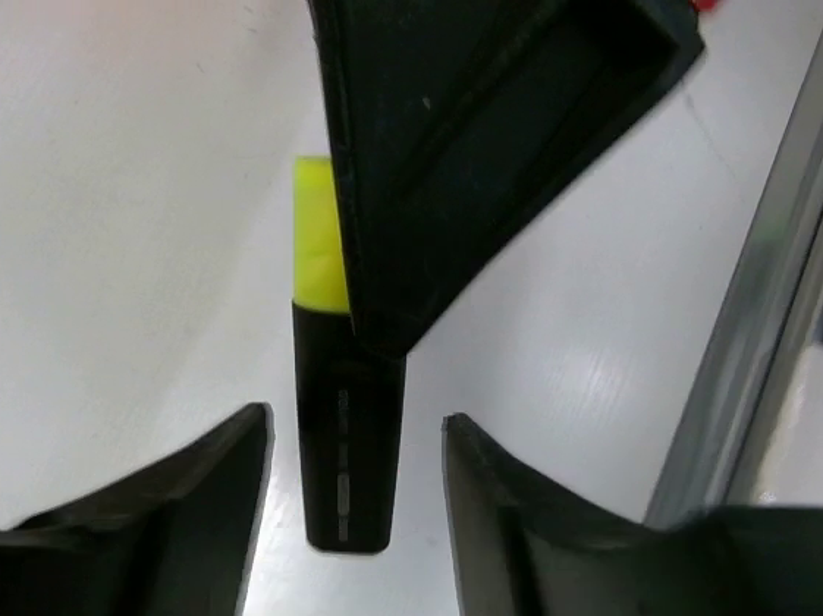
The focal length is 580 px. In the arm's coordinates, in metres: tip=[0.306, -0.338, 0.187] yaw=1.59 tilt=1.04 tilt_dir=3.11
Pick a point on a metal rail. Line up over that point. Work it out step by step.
Metal rail: at (759, 338)
Where the gripper would land: (353, 421)
Offset right in the image ≈ 0.254 m
Offset up in the image ≈ 0.061 m
Image right, in the arm's axes = (cos(yaw), sin(yaw)) = (cos(1.59), sin(1.59)) = (-0.019, 1.000)
Image up, in the arm's axes = (-sin(yaw), cos(yaw)) = (-1.000, -0.019)
Move = offset right × image right + offset up × image up = 0.254 × (-0.019, 1.000) + 0.061 × (-1.000, -0.019) = (-0.066, 0.253) m
Goal = tip + move = (0.306, -0.338) + (-0.066, 0.253) = (0.240, -0.085) m
Length of the move = √((-0.066)² + 0.253²) = 0.261 m
Lined up to begin with (within 0.02 m)? 0.261 ≥ 0.02, so no
